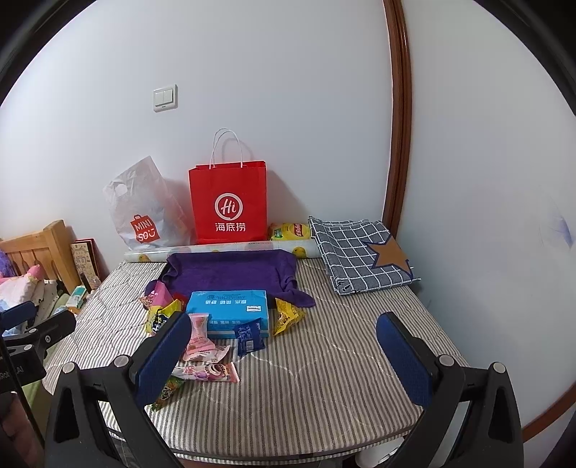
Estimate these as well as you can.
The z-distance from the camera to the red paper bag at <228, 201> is 62.7 centimeters.
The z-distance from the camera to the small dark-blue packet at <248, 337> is 35.3 centimeters.
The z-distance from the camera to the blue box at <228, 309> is 38.2 centimeters.
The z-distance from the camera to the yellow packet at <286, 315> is 39.7 centimeters.
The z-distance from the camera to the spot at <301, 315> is 44.9 centimeters.
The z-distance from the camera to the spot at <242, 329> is 35.3 centimeters.
